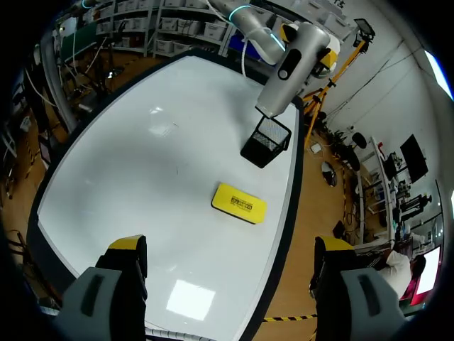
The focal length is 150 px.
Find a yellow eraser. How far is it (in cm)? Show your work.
Location: (229, 200)
Edges: (215, 193), (264, 215)
Span in pixels = √((264 − 215)² + (215 − 193)²) = 54 px
Real span ≈ 10.8 cm
Distance = focal length × real span / span in pixels = 150 × 10.8 / 54 = 30.0 cm
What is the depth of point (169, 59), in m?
0.484
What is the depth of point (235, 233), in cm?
28.7
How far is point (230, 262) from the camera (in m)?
0.258
